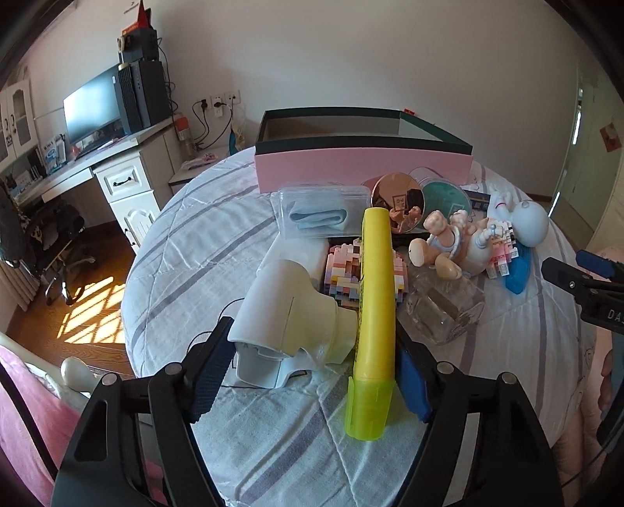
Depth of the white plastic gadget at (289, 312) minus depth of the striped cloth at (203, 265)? Approx. -7.8cm.
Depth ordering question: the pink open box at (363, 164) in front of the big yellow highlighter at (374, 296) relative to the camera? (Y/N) N.
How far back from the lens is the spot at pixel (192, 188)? Approx. 27.4cm.
